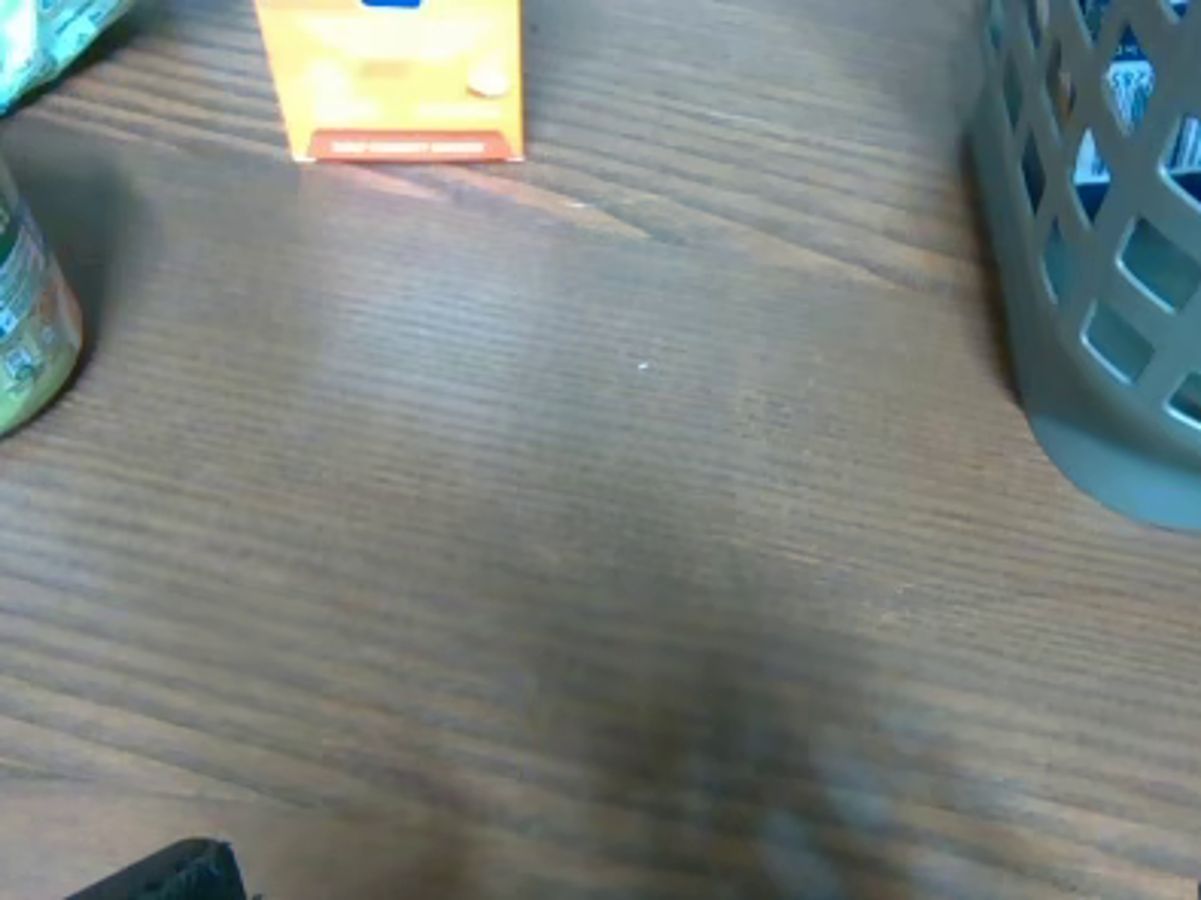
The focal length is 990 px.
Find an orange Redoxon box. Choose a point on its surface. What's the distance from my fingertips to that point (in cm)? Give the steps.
Where the fingertips would meet: at (710, 899), depth ~ 9.5 cm
Orange Redoxon box: at (396, 71), depth ~ 27.0 cm
Forward = object depth - fingertip depth = 27.0 - 9.5 = 17.5 cm
Right of the fingertips ~ -8.8 cm
Down from the fingertips ~ -16.5 cm
Straight-line distance = sqrt(forward**2 + right**2 + down**2) = sqrt(17.5**2 + (-8.8)**2 + (-16.5)**2) = 25.6 cm
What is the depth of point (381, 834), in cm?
18.8
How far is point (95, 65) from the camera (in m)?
0.298
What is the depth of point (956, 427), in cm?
26.8
